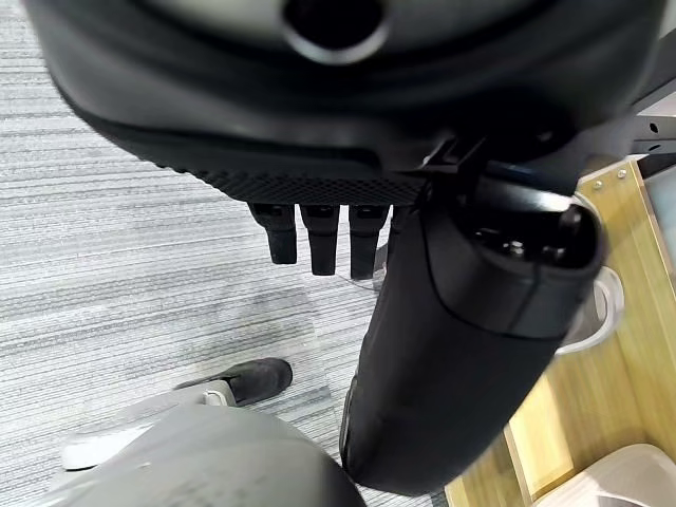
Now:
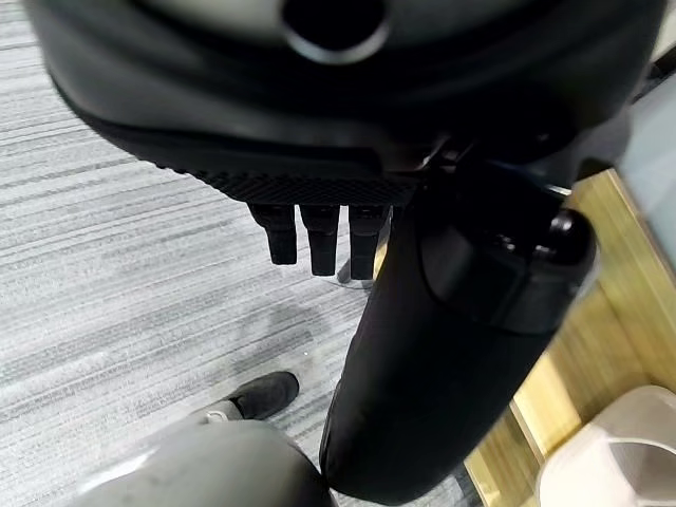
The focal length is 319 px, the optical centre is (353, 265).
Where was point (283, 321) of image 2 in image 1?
[288, 308]
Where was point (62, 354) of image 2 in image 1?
[59, 300]
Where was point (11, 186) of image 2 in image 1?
[35, 116]
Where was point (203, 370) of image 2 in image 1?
[199, 342]
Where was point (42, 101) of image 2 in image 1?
hidden
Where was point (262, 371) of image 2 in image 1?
[258, 354]
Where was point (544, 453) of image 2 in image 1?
[532, 494]
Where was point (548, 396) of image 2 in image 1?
[547, 438]
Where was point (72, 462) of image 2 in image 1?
[51, 411]
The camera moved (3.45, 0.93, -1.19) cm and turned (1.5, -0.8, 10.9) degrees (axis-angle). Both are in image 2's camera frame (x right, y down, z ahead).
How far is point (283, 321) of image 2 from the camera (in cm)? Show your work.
In image 1: (288, 308)
Lens distortion: small
With the camera's turn undone = (288, 308) rotated by (-1.5, 0.8, -10.9) degrees = (302, 328)
Parallax in x = 302 - 283 = 19 px
Pixels from centre = 302 - 353 = -51 px
Depth = (focal length * move right - pixels from centre * move ahead) / parallax = (319 * 3.45 - (-51) * (-1.19)) / 19 = (1100.55 - 60.69) / 19 = 1039.86 / 19 = 54.7 cm
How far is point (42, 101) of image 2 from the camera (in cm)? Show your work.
In image 1: hidden, so can't triangulate
Estimated depth ~ 54.4 cm
